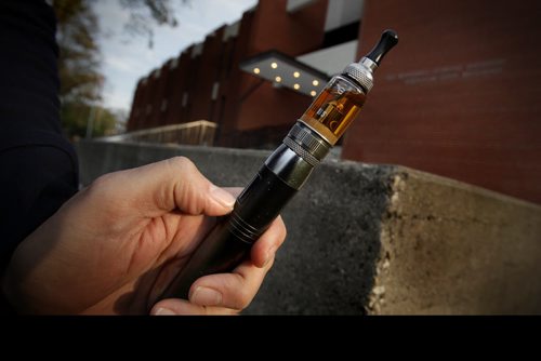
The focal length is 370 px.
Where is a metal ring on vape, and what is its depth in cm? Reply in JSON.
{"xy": [309, 141], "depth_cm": 15.7}
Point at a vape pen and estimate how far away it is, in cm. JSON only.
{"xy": [284, 171], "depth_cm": 16.1}
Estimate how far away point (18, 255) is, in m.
0.208
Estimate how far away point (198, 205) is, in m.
0.218
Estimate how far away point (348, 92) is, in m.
0.155
